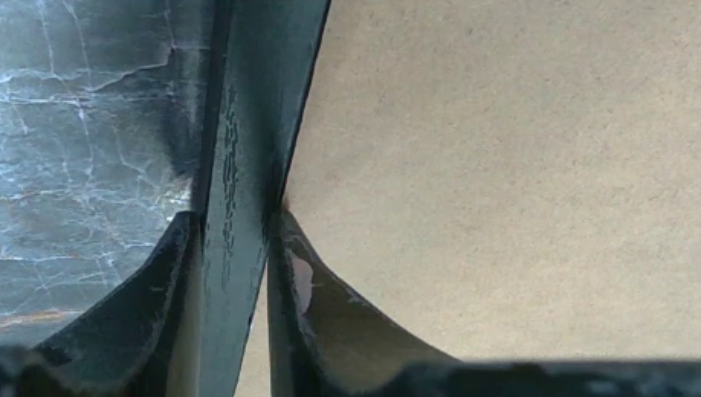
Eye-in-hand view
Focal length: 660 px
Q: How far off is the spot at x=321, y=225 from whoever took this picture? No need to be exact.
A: 16 cm
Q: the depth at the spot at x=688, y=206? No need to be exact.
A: 18 cm
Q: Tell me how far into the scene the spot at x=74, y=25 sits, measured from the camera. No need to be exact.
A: 11 cm
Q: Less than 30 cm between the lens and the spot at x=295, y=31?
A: yes
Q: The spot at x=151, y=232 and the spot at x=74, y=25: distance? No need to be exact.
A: 7 cm
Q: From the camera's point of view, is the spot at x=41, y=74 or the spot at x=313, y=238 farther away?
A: the spot at x=313, y=238
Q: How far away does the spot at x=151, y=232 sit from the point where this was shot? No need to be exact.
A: 16 cm
